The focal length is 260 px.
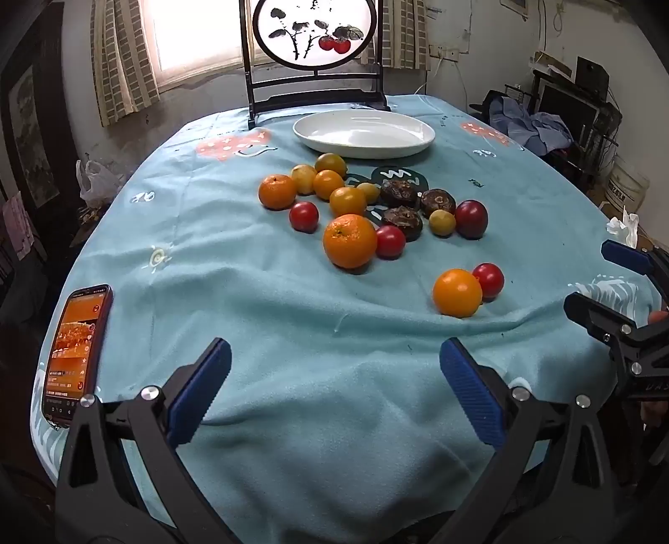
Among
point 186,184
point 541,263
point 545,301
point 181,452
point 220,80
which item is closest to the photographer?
point 181,452

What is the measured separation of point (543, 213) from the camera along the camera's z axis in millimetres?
277

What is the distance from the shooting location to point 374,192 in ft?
0.924

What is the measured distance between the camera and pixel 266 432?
123 mm

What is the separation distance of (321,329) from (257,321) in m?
0.051

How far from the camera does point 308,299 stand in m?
0.185

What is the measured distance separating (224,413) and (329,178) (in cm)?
25.2

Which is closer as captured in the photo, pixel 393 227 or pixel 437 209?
pixel 393 227

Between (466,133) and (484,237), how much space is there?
0.374m

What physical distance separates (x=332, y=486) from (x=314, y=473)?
0.012 metres

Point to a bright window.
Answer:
(187, 32)

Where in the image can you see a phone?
(76, 352)

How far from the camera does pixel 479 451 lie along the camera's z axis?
0.342 ft

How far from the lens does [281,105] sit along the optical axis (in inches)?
21.73

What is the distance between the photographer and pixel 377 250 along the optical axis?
0.739 ft

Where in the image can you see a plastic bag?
[97,179]

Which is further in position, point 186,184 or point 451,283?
point 186,184

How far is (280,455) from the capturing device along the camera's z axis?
0.116 m

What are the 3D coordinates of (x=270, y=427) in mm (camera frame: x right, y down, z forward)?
(-36, 88, 125)

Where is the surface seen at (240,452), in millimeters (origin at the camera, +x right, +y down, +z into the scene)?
(-54, 106, 116)
